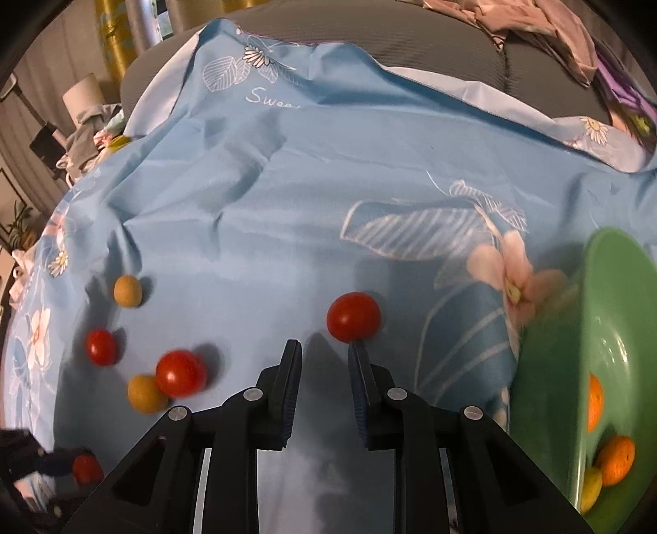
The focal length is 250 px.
[request] Please verify whether the lens is less than 10 inches from the spot at pixel (339, 278). True or false?
[reply] true
[request] Please verify whether the lens is less than 3 inches from the spot at pixel (124, 354). True or false?
[reply] false
[request] Please verify whether the lens is less than 4 inches from the spot at pixel (308, 291). True or false?
[reply] false
[request] Please verify whether the lens is less than 3 inches from the spot at pixel (416, 183). True or false?
[reply] false
[request] Please verify whether the lens is less than 4 inches from the spot at pixel (180, 176). True or false?
[reply] false
[request] Please verify whether the lens is less than 4.4 inches from the spot at pixel (376, 78). True or false?
[reply] false
